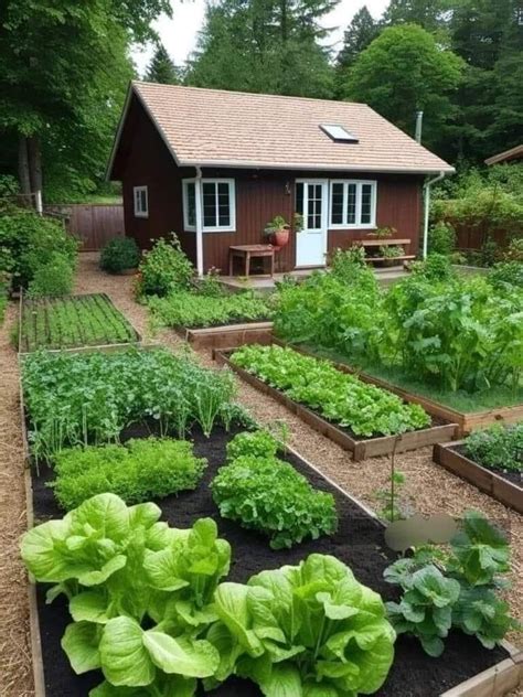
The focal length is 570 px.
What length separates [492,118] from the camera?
93.0 ft

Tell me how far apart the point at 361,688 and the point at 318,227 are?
41.2ft

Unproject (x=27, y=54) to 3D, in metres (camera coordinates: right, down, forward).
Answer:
(-5.96, -7.47, 14.50)

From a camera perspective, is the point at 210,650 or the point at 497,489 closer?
the point at 210,650

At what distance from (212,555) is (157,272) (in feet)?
28.8

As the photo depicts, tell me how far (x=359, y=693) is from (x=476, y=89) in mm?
32830

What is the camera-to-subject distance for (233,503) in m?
2.99

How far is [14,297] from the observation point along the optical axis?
10.7 m

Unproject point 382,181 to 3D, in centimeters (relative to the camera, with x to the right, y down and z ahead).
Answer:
(303, -419, 1429)

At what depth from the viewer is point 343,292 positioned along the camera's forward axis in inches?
267

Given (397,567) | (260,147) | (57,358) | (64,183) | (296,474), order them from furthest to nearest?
1. (64,183)
2. (260,147)
3. (57,358)
4. (296,474)
5. (397,567)

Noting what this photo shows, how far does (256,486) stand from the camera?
9.73 ft

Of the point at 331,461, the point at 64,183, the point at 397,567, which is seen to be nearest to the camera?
the point at 397,567

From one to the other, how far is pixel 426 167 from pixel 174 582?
45.9 feet

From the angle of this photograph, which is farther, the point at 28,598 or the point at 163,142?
the point at 163,142

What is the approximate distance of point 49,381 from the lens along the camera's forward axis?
4531 millimetres

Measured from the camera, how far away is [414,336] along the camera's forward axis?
5.25m

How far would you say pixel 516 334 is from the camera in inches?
189

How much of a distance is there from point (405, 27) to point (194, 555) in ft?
110

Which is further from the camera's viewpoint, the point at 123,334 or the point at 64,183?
the point at 64,183

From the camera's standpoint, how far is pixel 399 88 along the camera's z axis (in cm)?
2948

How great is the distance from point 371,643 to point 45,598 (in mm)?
1454

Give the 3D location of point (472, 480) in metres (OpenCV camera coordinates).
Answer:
(1.43, 0.89, 3.85)
